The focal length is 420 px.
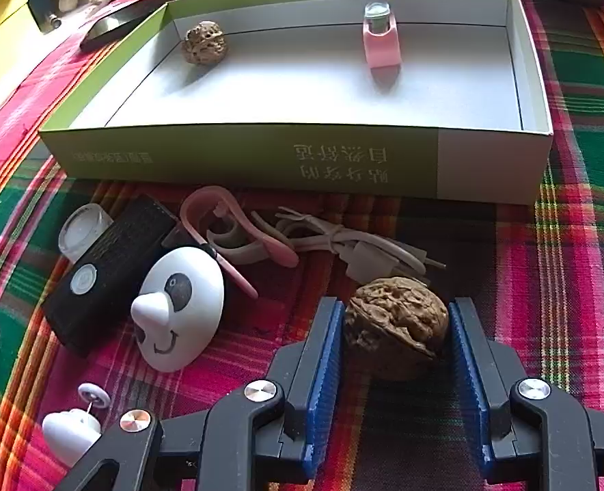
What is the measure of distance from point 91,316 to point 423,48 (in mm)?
209

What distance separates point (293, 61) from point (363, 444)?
0.665 ft

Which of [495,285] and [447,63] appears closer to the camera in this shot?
[495,285]

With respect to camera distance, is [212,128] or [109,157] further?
[109,157]

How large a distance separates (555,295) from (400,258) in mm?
54

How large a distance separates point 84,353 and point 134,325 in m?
0.03

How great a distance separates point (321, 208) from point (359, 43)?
12.3cm

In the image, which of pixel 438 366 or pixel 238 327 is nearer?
pixel 438 366

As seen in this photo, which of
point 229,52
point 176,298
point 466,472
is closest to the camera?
point 466,472

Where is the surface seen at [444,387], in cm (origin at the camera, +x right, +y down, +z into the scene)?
(4.0, 4.3, 11.4)

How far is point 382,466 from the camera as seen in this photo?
0.349 feet

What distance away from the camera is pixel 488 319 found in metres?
0.12

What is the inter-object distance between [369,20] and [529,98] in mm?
100

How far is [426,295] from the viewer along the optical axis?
11.2cm

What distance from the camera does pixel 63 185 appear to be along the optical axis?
0.22 meters

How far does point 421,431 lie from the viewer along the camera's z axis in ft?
0.36

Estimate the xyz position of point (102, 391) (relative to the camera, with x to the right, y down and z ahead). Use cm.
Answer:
(-7.4, 5.2, 13.3)

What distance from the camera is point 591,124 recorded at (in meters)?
0.15

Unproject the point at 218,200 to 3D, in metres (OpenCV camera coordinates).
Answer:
(-0.032, -0.016, 0.157)

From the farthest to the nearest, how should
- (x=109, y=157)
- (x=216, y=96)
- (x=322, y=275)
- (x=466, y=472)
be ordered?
1. (x=216, y=96)
2. (x=109, y=157)
3. (x=322, y=275)
4. (x=466, y=472)

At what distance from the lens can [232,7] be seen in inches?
10.10

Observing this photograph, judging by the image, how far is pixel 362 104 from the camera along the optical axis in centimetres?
19.3

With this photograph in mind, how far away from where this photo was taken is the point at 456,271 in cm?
13.5
